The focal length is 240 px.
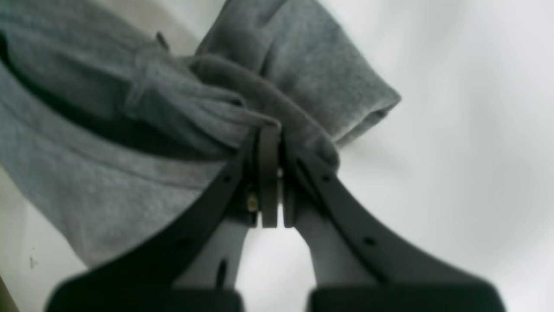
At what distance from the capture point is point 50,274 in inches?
10.61

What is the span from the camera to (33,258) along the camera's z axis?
0.906 feet
